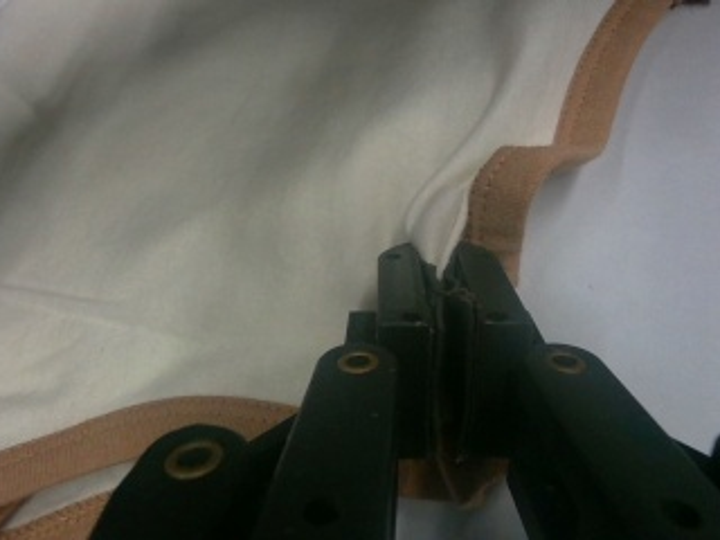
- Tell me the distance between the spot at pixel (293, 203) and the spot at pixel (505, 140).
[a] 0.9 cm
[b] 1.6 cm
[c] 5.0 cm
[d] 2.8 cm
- c
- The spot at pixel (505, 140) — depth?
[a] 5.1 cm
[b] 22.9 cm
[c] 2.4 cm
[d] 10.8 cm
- d
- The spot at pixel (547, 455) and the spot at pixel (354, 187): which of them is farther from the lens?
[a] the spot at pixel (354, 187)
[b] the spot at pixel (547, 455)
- a
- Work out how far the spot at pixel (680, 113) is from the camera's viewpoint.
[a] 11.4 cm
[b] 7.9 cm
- a
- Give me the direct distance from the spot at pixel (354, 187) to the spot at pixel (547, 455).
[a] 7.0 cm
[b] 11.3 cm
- a
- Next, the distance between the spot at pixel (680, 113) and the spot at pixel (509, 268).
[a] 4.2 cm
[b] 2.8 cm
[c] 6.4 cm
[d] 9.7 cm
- c
